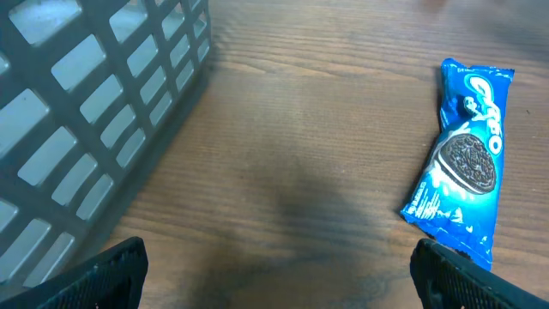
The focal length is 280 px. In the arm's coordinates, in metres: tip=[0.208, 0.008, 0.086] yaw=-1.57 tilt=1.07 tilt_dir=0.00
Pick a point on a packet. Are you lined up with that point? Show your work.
Packet: at (450, 207)
Going straight down, the gripper lands at: (273, 297)
Offset right in the picture ≈ 0.119 m
Offset up in the picture ≈ 0.052 m
Picture right, in the arm's axes = (cos(yaw), sin(yaw)) = (cos(-1.57), sin(-1.57)) = (0.001, -1.000)
Picture up, in the arm's axes = (-sin(yaw), cos(yaw)) = (1.000, 0.001)
Move = offset right × picture right + offset up × picture up = 0.119 × (0.001, -1.000) + 0.052 × (1.000, 0.001) = (0.052, -0.119) m
New position = tip + move = (0.208, 0.008) + (0.052, -0.119) = (0.260, -0.111) m
Distance to move = √(0.052² + (-0.119)²) = 0.130 m
Lined up (within 0.02 m)? 0.130 ≥ 0.02, so no
